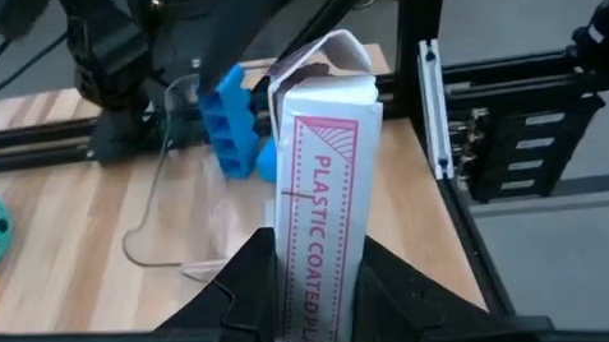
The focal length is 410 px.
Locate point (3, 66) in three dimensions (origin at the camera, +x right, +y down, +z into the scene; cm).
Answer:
(-200.9, -69.5, 259.5)

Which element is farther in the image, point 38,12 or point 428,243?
point 428,243

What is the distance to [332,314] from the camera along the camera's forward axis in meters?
0.09

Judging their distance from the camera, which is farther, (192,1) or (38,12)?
(192,1)

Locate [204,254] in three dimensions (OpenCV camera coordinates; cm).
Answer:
(-10.5, 8.8, 42.7)

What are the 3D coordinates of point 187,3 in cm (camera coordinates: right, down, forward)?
(-70.2, -99.9, 241.8)

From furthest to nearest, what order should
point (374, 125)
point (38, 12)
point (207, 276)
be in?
1. point (207, 276)
2. point (38, 12)
3. point (374, 125)

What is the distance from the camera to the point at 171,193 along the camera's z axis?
19.37 inches

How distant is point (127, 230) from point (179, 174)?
0.315 ft

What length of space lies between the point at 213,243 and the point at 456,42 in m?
2.13

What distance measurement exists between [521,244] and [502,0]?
1.71 meters

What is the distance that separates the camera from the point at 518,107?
0.55m

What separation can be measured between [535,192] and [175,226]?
0.53 m

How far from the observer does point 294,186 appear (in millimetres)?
83

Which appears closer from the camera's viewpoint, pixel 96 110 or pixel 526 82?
pixel 526 82

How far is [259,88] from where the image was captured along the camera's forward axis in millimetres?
493

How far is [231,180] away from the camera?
0.50 m

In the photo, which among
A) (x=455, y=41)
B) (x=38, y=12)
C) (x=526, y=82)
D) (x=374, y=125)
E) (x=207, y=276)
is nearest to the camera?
(x=374, y=125)

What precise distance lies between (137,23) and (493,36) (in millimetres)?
2196

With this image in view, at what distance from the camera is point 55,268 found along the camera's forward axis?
430 millimetres

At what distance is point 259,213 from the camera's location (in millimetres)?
458

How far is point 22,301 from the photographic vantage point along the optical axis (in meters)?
0.40

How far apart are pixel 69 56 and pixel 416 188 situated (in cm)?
277.9
